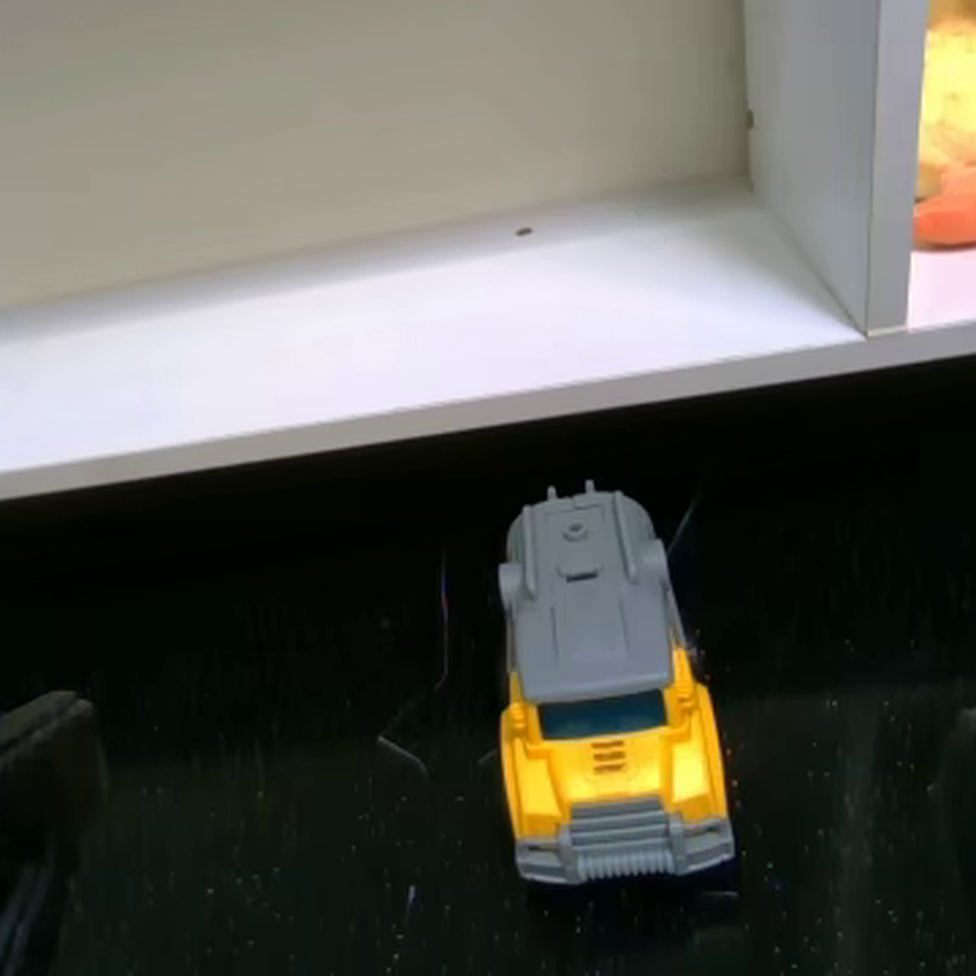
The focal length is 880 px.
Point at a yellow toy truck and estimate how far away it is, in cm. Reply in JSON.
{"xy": [614, 782], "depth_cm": 22.1}
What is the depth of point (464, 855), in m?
0.264
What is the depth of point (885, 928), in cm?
22.1
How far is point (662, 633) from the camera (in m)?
0.227
